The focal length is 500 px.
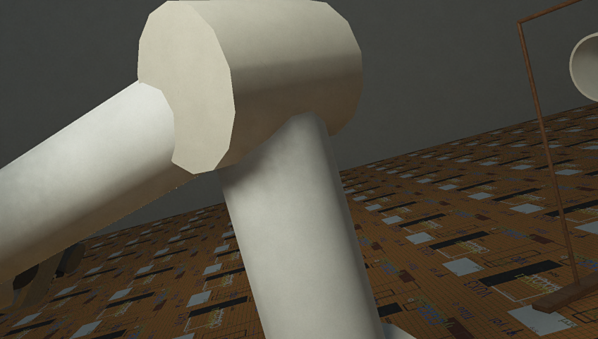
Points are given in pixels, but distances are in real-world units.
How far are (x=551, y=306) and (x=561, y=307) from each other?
0.82 inches

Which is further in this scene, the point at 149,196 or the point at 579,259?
the point at 579,259

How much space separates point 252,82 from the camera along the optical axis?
24.9 cm

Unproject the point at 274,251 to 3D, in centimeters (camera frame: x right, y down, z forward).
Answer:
(-1.3, 4.6, 27.9)

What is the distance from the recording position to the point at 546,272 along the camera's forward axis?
0.862m

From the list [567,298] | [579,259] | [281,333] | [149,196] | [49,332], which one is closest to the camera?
[281,333]

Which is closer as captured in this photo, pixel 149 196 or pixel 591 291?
pixel 149 196

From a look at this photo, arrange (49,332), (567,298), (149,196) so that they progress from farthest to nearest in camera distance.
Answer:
(49,332), (567,298), (149,196)

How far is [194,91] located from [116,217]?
0.122 m

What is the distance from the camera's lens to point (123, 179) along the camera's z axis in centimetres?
30.5

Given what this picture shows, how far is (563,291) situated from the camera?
2.459ft

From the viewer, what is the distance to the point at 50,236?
0.333 m

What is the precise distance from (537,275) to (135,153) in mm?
783

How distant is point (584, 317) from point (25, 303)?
2.283ft

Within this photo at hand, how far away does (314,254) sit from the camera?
0.279m

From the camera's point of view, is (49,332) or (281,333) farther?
(49,332)

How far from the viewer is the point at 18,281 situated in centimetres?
49.5

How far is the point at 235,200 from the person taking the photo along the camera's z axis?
0.287m

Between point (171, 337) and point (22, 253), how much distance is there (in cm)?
75.6

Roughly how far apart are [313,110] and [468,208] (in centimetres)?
128.1

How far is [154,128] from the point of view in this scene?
0.289 m

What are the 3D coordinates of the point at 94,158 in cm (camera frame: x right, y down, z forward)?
(-12.3, -0.7, 30.3)

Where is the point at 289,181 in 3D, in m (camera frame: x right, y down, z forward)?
(-0.005, 0.007, 0.276)
